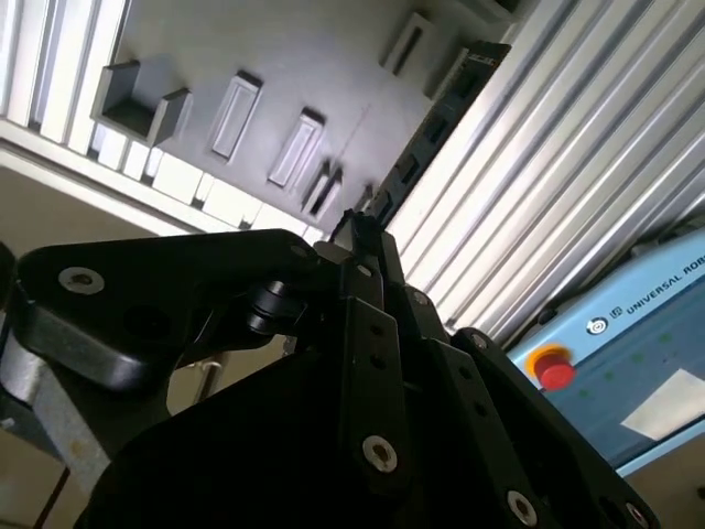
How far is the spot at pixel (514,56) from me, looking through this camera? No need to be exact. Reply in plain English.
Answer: Somewhere near 285 mm.
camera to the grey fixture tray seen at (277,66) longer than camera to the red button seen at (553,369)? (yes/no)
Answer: no
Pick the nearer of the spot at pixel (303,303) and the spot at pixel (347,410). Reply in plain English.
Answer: It looks like the spot at pixel (347,410) is nearer.
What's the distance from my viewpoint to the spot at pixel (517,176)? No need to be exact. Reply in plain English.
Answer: Maybe 325 mm.
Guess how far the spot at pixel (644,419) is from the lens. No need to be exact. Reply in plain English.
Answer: Its depth is about 411 mm.
